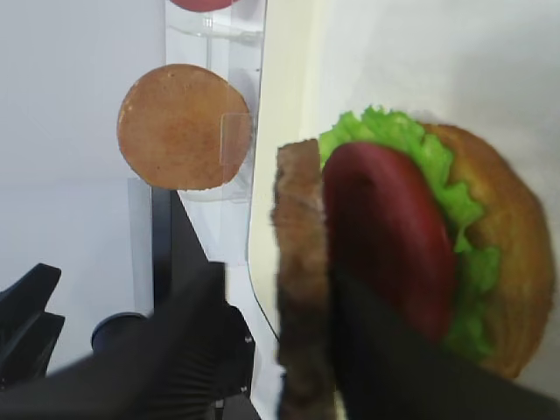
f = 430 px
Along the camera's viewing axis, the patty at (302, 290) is 4.1 inches out.
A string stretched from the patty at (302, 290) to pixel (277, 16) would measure 6.9 inches.
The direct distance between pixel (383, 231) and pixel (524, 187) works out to 1.6 inches.
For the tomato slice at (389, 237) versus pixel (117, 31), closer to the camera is the tomato slice at (389, 237).
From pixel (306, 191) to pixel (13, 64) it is 27.9 inches.
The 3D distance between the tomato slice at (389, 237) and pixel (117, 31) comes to 26.8 inches.
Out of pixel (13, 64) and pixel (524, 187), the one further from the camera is pixel (13, 64).
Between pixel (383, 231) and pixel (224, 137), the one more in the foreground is pixel (383, 231).
